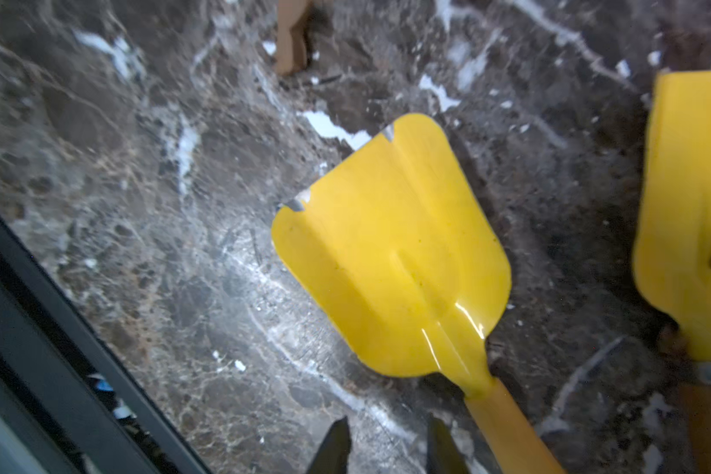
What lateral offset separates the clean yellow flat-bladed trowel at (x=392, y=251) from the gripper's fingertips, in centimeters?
0.2 cm to the right
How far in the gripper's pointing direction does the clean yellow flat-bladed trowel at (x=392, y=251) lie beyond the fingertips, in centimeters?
3.6 cm
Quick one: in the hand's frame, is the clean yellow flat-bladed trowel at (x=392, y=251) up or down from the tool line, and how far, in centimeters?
4.4 cm up
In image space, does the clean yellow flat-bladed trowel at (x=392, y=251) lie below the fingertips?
no
